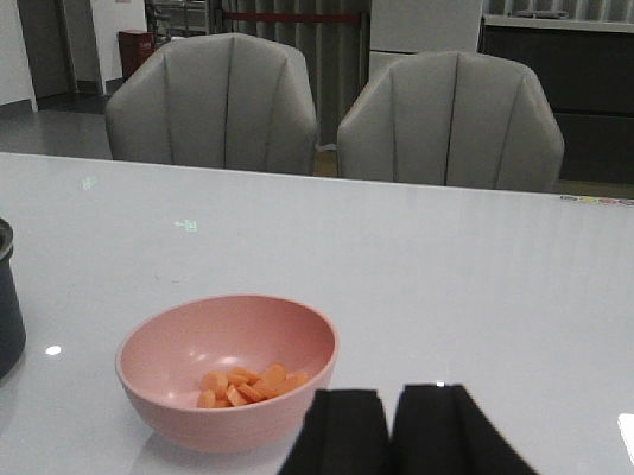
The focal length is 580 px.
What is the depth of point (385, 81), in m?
1.273
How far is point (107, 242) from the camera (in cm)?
64.5
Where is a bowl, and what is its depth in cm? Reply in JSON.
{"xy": [198, 337], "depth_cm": 41.4}
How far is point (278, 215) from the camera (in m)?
0.757
